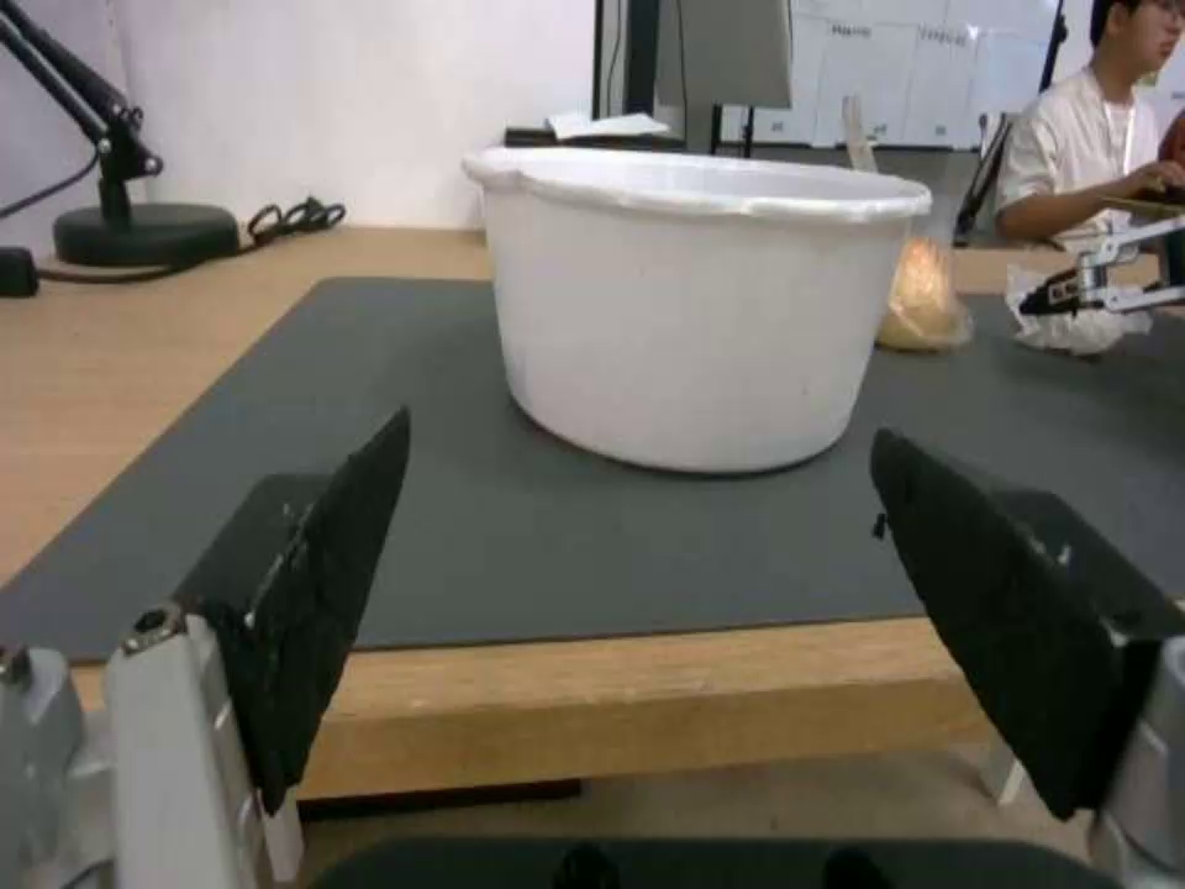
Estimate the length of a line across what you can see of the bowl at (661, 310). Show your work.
Real size ≈ 18.4 cm
Opposite edges: (494, 296), (875, 329)
Apparent size = √((875 − 494)² + (329 − 296)²) = 382 px
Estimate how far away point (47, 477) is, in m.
0.257
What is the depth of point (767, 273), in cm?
24.0
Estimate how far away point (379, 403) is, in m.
0.326
